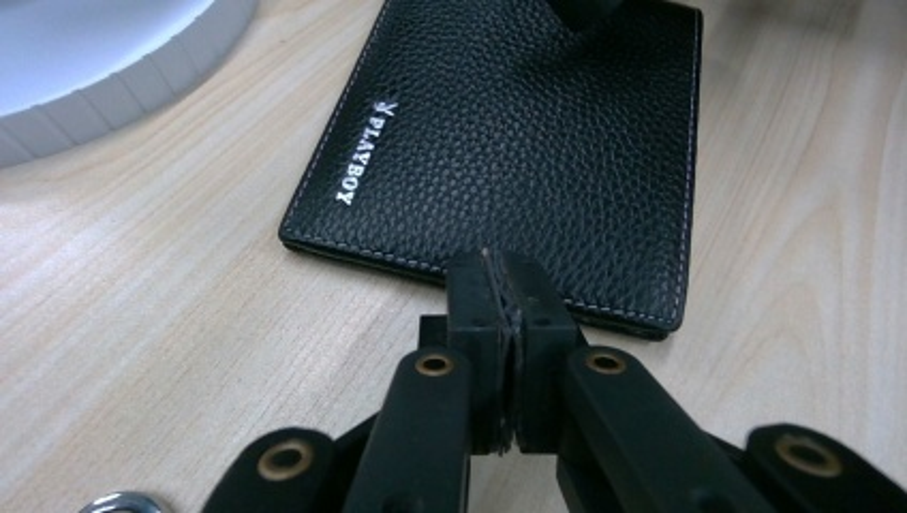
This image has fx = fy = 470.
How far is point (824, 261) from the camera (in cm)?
12.5
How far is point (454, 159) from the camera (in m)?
0.121
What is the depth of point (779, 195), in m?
0.136
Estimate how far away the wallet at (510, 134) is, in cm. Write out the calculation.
Real span ~ 9.6 cm
Edges: (343, 94), (691, 177)
Apparent span = sqrt((691 - 343)**2 + (177 - 94)**2) = 358 px
Depth = focal length * real span / apparent span = 470 * 9.6 / 358 = 12.6 cm
